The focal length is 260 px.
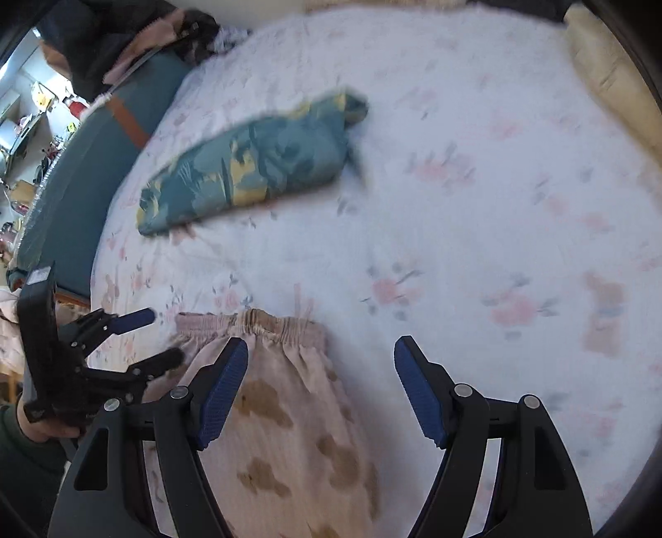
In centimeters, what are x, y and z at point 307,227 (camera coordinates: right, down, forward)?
(-1.3, -4.1, 21.3)

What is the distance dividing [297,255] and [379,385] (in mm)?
120

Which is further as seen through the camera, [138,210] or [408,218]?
[138,210]

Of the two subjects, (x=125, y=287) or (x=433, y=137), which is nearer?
(x=433, y=137)

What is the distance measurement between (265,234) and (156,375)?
16.0 cm

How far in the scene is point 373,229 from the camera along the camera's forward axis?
0.189 m

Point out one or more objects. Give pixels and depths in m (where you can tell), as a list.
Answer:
- pants [281,422]: 0.127 m
- teal bench [83,182]

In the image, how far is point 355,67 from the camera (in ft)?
0.925

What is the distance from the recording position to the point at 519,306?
0.431 ft

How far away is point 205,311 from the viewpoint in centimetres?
23.4

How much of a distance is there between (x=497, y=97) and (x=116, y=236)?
600 mm

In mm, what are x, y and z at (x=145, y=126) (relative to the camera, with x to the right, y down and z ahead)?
(-483, -406, 482)

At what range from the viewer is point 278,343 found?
0.159 metres

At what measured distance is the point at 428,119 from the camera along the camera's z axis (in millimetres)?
200

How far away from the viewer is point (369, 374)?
0.161 meters

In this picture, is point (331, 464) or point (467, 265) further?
point (467, 265)

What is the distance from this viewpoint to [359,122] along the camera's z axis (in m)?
0.227

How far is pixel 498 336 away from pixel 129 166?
2.381ft
